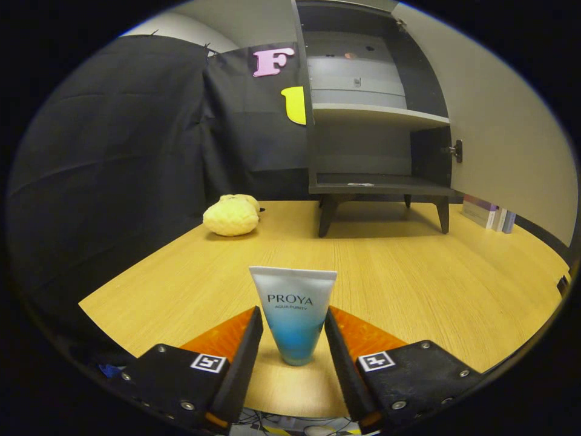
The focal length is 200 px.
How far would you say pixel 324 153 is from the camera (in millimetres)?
313

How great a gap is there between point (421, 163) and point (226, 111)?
0.534 metres

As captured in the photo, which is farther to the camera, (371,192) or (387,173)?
(387,173)

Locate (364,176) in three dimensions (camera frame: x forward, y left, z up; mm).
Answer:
(270, -107, 70)

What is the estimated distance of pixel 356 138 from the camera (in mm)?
291

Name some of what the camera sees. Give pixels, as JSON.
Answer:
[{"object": "tube", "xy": [294, 314]}]

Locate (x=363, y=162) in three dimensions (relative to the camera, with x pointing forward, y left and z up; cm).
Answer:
(30.6, -12.1, 10.8)

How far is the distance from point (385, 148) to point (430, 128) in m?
0.096

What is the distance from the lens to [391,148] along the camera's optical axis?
0.940ft

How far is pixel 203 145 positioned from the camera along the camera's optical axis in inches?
20.70

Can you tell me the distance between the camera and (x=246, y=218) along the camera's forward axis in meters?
0.237

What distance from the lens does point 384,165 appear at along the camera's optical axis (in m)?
0.301

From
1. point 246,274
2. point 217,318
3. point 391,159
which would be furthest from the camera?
point 391,159

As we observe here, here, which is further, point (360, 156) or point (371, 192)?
point (360, 156)

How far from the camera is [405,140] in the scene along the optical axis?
0.275m

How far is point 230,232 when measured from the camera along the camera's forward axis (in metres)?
0.241

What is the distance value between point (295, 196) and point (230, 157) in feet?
0.744
